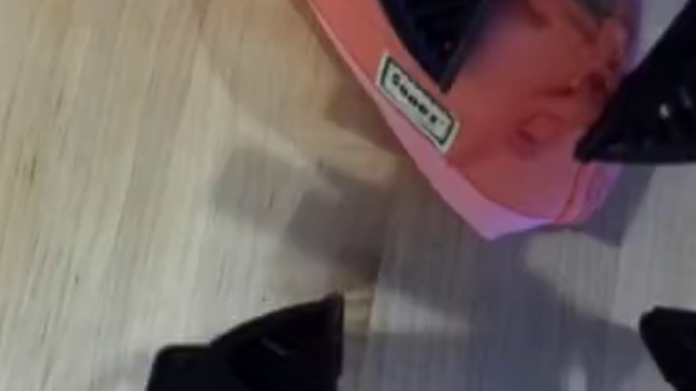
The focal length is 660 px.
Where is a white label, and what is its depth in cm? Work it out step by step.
Location: (432, 117)
Edge pixels: (381, 67), (453, 140)
Size in the image = sqrt((453 - 381)**2 + (140 - 67)**2) = 103 px
Physical size ~ 3.7 cm
Distance = focal length * physical size / size in the image = 660 * 3.7 / 103 = 23.7 cm
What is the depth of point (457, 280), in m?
0.261
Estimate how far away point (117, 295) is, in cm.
26.3
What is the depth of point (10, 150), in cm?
27.4
